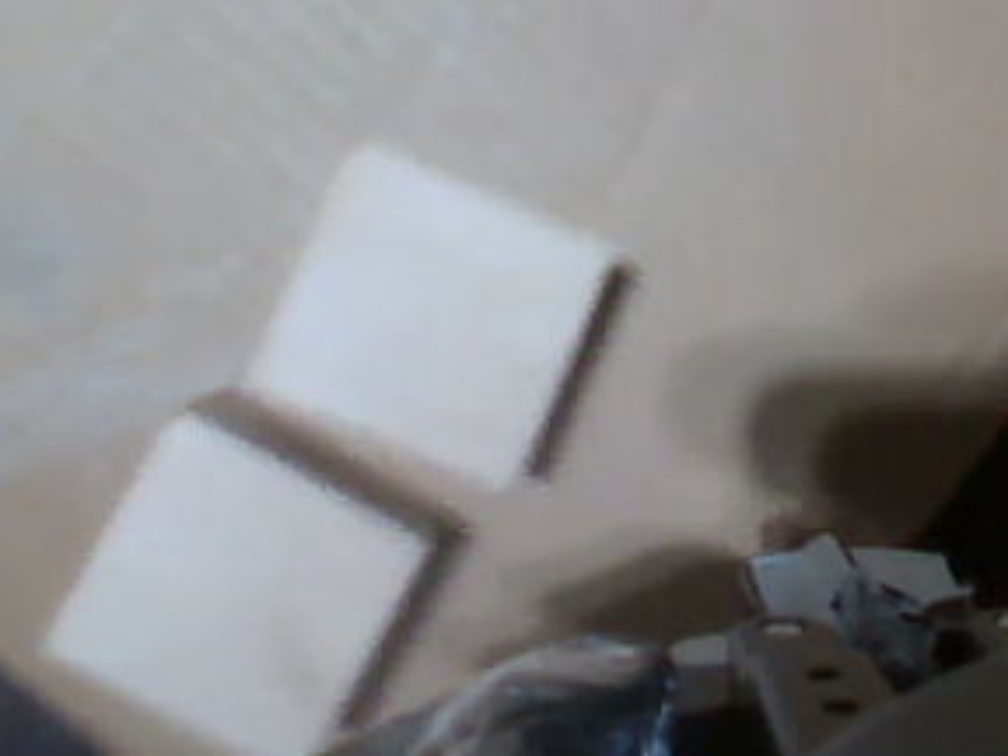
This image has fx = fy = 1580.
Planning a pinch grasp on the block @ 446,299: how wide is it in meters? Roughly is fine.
0.05

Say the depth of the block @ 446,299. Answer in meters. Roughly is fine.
0.28

